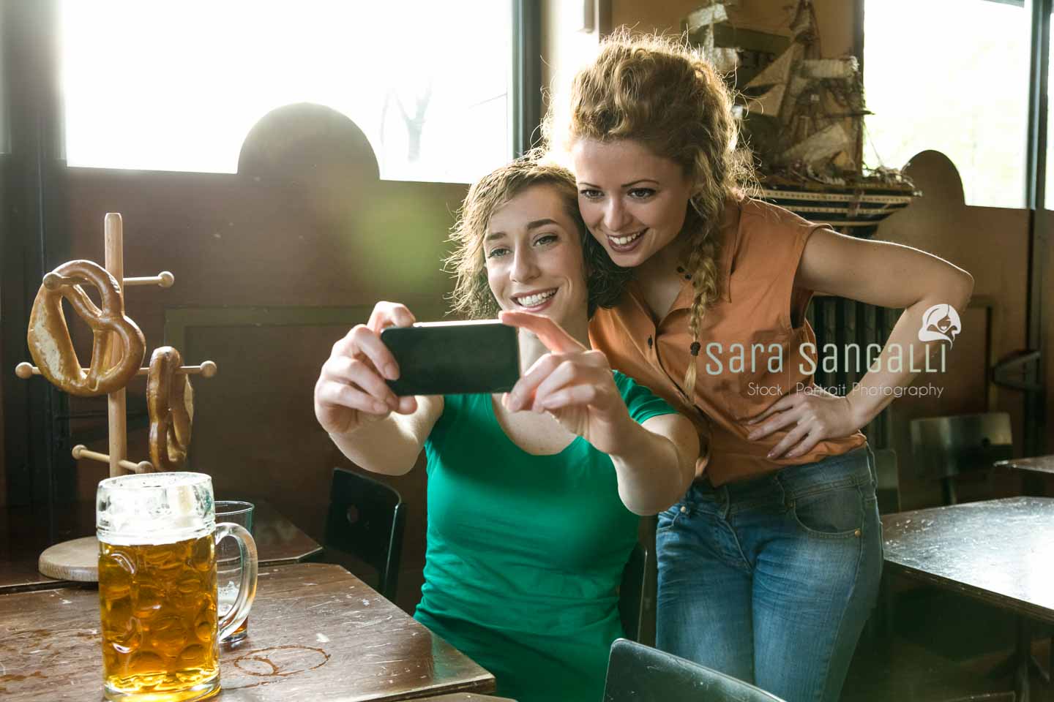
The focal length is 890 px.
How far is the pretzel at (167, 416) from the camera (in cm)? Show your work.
Opposite edges: (170, 346), (170, 470)
Actual span ≈ 19.1 cm
Span in the image = 470 − 346 = 124 px
Depth = focal length × actual span ÷ span in the image = 890 × 19.1 ÷ 124 = 137.1 cm
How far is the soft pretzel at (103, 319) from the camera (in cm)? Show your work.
Opposite edges: (85, 260), (85, 396)
Actual span ≈ 20.7 cm
Span in the image = 396 − 260 = 136 px
Depth = focal length × actual span ÷ span in the image = 890 × 20.7 ÷ 136 = 135.5 cm
